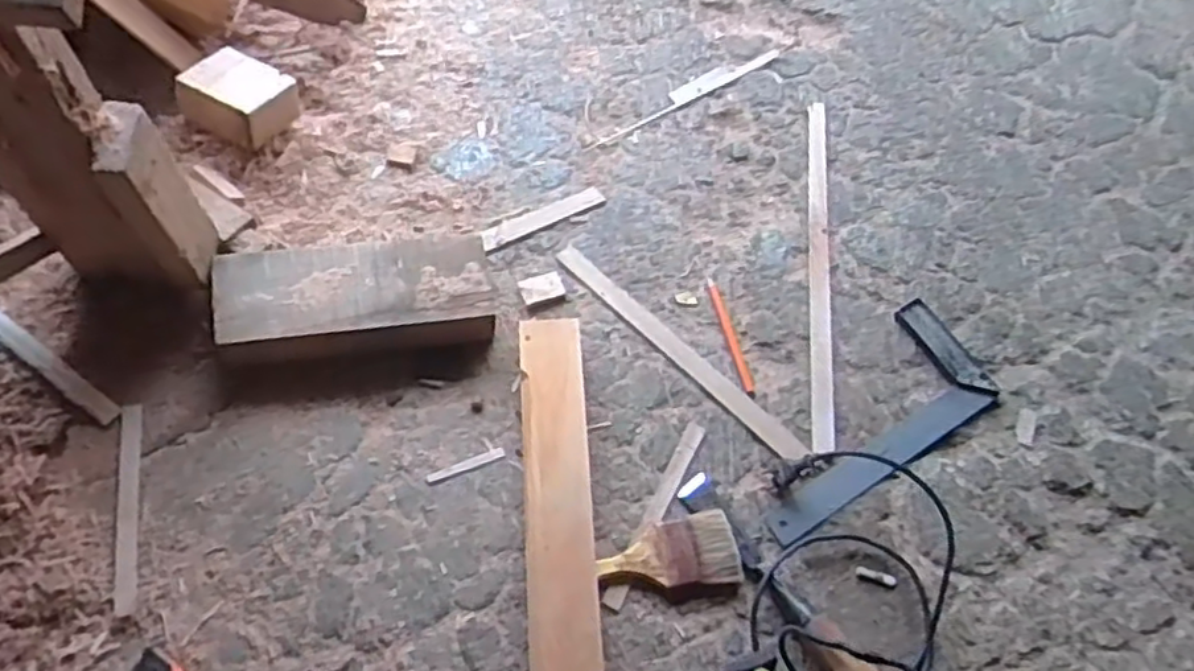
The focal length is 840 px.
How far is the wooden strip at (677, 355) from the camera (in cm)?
103.4
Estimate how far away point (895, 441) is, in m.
0.99
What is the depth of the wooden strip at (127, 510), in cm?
87.2
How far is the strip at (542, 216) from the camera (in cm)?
111.3
